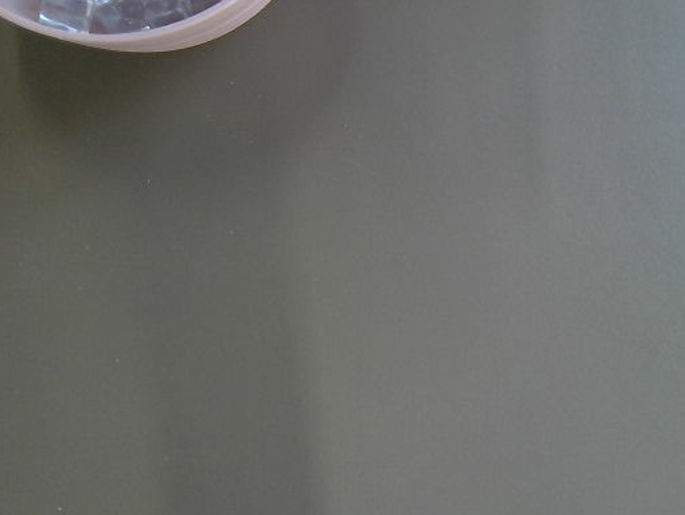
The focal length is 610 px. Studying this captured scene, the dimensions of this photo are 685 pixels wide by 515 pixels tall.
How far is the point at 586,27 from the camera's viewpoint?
0.344 meters

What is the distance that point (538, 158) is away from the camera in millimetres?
347

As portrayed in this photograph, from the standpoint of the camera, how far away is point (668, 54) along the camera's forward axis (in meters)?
0.340

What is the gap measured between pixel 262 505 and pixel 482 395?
0.471ft

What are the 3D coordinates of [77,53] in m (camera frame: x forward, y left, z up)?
(0.367, 0.156, 0.120)

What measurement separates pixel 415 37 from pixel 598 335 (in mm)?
202

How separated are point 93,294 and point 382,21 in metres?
0.233

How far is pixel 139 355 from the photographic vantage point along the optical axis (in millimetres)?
367

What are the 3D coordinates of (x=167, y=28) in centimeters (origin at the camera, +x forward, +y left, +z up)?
(26.7, 7.5, 9.9)

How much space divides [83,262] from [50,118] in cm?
8.7

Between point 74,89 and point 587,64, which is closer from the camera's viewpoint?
point 587,64

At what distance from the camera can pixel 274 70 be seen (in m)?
0.358

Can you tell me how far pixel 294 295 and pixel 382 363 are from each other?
6.5 cm

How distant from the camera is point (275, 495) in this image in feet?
1.189

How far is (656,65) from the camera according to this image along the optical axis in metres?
0.341

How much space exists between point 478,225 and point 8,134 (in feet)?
0.924

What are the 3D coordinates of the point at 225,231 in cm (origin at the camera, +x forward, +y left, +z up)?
(36.2, 6.8, 1.6)

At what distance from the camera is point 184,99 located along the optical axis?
1.190 ft

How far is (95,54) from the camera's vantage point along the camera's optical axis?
36.6 cm

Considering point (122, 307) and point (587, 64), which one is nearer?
point (587, 64)
